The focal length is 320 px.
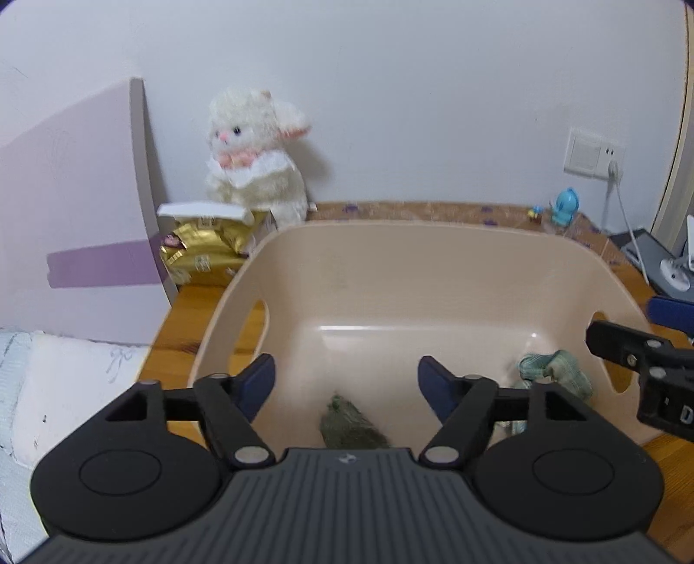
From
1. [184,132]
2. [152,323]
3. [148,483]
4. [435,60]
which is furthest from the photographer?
[152,323]

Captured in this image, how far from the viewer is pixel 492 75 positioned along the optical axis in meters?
0.42

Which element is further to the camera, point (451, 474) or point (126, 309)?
point (126, 309)

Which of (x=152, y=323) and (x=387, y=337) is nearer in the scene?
(x=387, y=337)

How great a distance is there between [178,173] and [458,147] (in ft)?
1.67

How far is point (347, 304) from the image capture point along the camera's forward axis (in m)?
0.32

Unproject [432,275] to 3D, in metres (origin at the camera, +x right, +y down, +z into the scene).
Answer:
(0.077, -0.006, 0.291)

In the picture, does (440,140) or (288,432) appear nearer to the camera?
(288,432)

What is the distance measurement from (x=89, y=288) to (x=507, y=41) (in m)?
0.94

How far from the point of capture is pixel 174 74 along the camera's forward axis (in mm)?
401

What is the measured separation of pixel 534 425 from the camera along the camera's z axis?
0.212 feet

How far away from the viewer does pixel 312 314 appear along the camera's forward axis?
32.0 cm

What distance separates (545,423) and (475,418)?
0.02 meters

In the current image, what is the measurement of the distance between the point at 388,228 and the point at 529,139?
16.91 inches

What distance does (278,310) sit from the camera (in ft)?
0.91

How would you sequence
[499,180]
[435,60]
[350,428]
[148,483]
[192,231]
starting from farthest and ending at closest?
[499,180]
[435,60]
[192,231]
[350,428]
[148,483]

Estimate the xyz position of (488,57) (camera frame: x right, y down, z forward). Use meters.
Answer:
(0.229, -0.369, 0.400)

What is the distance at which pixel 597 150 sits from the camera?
1.561 ft

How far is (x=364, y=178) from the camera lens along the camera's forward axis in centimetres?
54.6

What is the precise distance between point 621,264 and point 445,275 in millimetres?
406

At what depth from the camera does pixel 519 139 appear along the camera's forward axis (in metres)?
0.49

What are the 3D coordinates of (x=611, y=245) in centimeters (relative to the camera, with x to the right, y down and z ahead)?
(49.9, -7.1, 46.3)

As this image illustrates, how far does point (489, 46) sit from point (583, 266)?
1.310 feet
